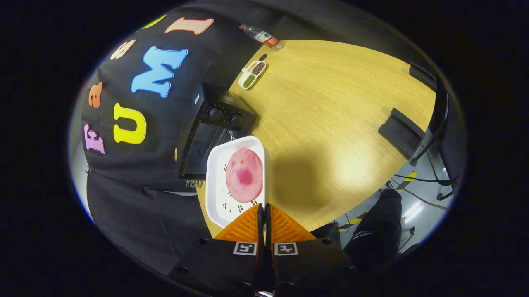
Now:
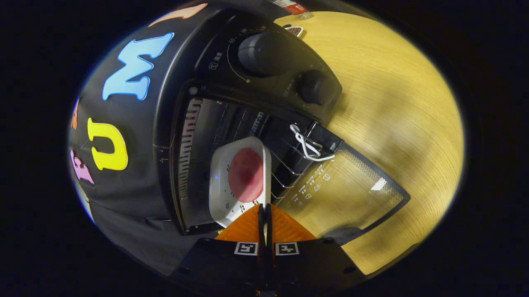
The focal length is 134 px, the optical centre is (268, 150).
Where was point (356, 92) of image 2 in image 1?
[269, 118]
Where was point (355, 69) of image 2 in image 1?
[275, 104]
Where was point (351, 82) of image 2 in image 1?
[270, 112]
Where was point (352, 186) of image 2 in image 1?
hidden
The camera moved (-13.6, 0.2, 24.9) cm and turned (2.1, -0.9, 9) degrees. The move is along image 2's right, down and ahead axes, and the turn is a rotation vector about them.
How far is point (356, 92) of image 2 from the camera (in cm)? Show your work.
In image 1: (269, 118)
Lens distortion: too large to triangulate
Estimated depth ≈ 14.3 cm
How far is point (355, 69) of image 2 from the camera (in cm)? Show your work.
In image 1: (275, 104)
Lens distortion: too large to triangulate
Estimated depth ≈ 13.5 cm
